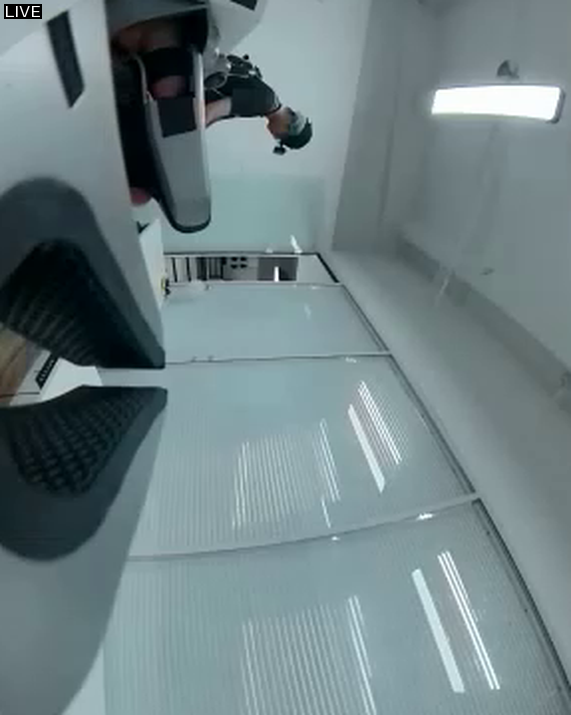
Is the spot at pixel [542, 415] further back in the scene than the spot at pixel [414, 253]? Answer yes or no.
no
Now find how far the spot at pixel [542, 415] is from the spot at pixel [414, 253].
The segment joining the spot at pixel [414, 253] and the spot at pixel [542, 415] has a length of 8.0 ft.
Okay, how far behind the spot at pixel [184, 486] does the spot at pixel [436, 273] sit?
Taking the spot at pixel [184, 486] as the reference, the spot at pixel [436, 273] is farther away by 5.8 ft.
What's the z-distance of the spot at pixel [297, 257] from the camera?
The distance from the camera to the spot at pixel [297, 257] is 11.2 ft.
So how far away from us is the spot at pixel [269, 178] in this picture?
The distance between the lens and the spot at pixel [269, 178] is 9.7 ft.
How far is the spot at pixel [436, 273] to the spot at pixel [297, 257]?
The distance from the spot at pixel [436, 273] to the spot at pixel [297, 257] is 5.2 ft.
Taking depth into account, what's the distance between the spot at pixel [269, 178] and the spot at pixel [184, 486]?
A string stretched from the spot at pixel [269, 178] to the spot at pixel [184, 486] would measure 9.9 ft.
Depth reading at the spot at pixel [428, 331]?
The depth of the spot at pixel [428, 331] is 7.3 ft.
